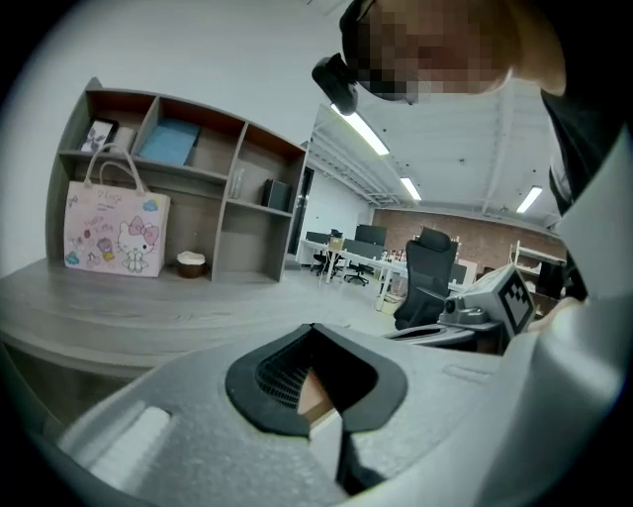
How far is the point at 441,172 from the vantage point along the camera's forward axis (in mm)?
2321

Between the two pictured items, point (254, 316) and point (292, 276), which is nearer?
point (254, 316)

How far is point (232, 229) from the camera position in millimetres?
543

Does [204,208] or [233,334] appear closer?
[233,334]

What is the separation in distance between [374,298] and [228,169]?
288.5 cm

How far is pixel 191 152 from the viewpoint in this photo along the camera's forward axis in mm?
376

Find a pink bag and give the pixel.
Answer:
(112, 232)

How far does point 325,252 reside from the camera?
3303mm

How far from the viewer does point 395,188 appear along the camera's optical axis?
373.5 cm

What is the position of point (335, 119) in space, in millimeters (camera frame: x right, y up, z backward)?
(328, 2110, -1884)

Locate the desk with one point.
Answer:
[149, 317]

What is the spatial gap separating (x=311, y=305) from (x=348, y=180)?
4124 mm

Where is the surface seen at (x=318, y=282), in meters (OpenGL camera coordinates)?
(0.076, -0.594, -2.875)

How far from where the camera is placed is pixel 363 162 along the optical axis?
2979 millimetres

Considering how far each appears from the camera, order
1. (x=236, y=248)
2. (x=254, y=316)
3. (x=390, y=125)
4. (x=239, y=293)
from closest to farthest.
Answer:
(x=254, y=316) → (x=239, y=293) → (x=236, y=248) → (x=390, y=125)

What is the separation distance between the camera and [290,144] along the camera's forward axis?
0.49 metres

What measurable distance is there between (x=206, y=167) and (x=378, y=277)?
14.598ft

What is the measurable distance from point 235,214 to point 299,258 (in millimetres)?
3123

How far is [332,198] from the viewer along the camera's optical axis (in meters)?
3.92
